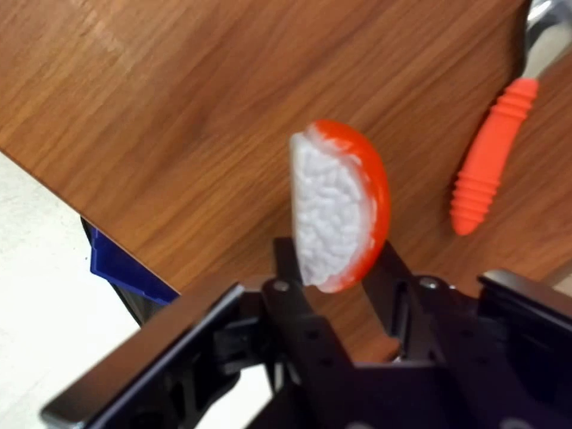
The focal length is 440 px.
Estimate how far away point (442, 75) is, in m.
0.214
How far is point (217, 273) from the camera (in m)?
0.248
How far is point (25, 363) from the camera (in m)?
1.173
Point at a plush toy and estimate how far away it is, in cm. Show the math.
Position in the image: (327, 209)
Endpoints: (338, 123), (343, 289)
Size in the image = sqrt((343 - 338)^2 + (289 - 123)^2) = 166 px
Real size: about 5.6 cm
Depth = focal length * real size / size in the image = 440 * 5.6 / 166 = 14.8 cm
